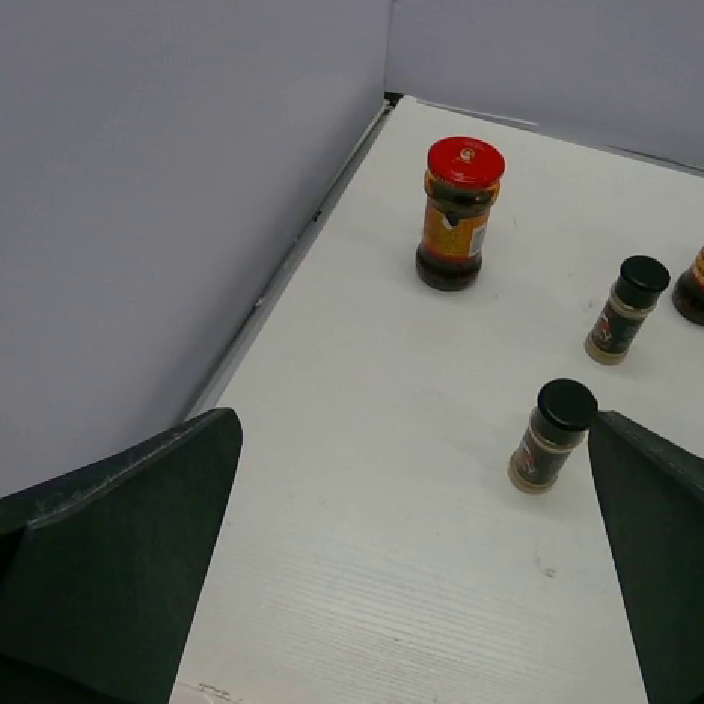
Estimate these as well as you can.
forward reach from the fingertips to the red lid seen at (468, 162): 353 mm
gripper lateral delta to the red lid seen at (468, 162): 30 mm right
